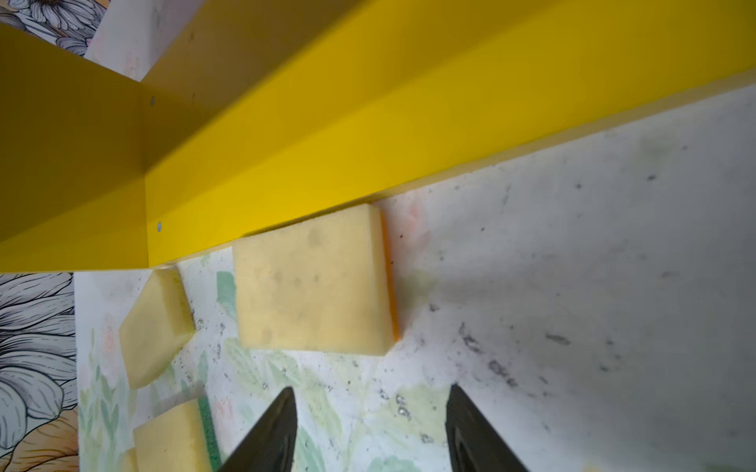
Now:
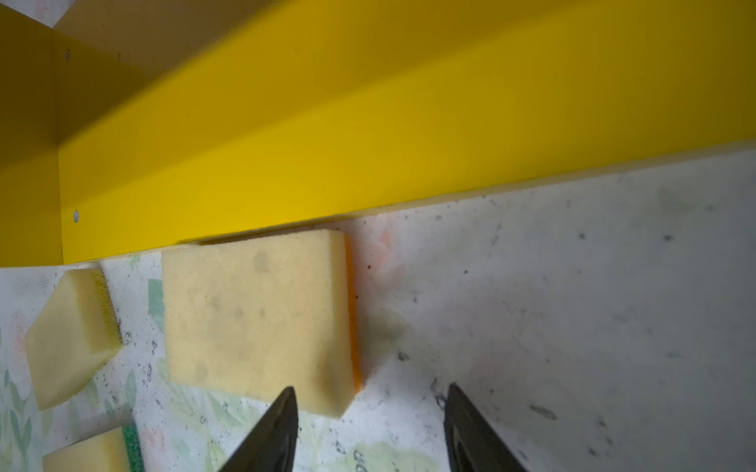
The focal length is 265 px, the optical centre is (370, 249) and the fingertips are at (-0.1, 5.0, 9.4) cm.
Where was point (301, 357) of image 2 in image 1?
[349, 309]
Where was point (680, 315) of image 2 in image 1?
[672, 240]
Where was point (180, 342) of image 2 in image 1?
[249, 314]
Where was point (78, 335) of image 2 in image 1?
[163, 320]
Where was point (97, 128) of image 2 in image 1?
[177, 153]
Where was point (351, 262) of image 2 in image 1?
[386, 234]
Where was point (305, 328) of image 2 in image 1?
[352, 285]
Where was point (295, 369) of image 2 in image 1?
[345, 320]
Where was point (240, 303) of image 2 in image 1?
[298, 273]
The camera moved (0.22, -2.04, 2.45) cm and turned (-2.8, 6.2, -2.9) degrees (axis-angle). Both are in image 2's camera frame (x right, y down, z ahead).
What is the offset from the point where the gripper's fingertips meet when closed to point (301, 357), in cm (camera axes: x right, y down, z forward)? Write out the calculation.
Same point in image 1: (349, 309)
Lens distortion: small
Corrected for the turn = (349, 309) rotated by (2.8, -6.2, 2.9) degrees = (317, 294)
Shift in y = 294 - 357 = -63 px
Pixels from centre = 294 - 249 = 45 px
Depth = (focal length · move down - pixels from centre · move ahead) / shift = (265 · (-2.04) - 45 · 2.45) / (-63) = (-540.6 - 110.25) / (-63) = -650.85 / (-63) = 10.3 cm
Right of the camera ≈ -2.7 cm
Down from the camera ≈ 3.9 cm
From the fingertips = (right, down, depth) - fingertips = (-2.7, 3.9, 10.3) - (-0.1, 5.0, 9.4) = (-2.6, -1.1, 0.9) cm
Between the fingers? maybe
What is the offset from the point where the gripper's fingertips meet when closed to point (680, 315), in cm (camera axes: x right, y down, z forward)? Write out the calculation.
Same point in image 1: (672, 240)
Lens distortion: small
Corrected for the turn = (672, 240) rotated by (2.8, -6.2, 2.9) degrees = (614, 242)
Shift in y = 242 - 315 = -73 px
Pixels from centre = 242 - 249 = -7 px
Depth = (focal length · move down - pixels from centre · move ahead) / shift = (265 · (-2.04) - (-7) · 2.45) / (-73) = (-540.6 - (-17.15)) / (-73) = -523.45 / (-73) = 7.2 cm
Right of the camera ≈ 8.4 cm
Down from the camera ≈ 1.6 cm
From the fingertips = (right, down, depth) - fingertips = (8.4, 1.6, 7.2) - (-0.1, 5.0, 9.4) = (8.5, -3.4, -2.2) cm
Between the fingers? no
